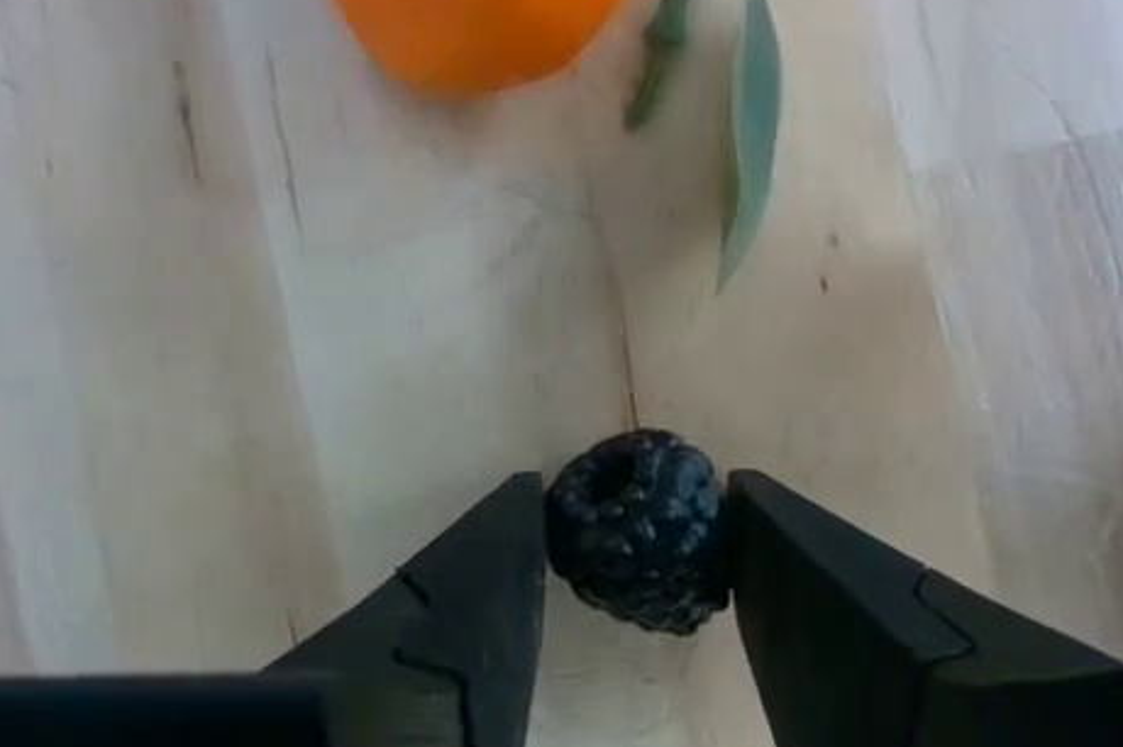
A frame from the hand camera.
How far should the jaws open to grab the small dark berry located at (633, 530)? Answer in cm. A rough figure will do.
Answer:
2cm
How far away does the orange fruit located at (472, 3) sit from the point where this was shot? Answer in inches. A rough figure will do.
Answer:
3in
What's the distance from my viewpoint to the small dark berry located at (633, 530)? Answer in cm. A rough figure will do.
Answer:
9cm
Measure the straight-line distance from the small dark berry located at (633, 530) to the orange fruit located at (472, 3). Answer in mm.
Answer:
59mm
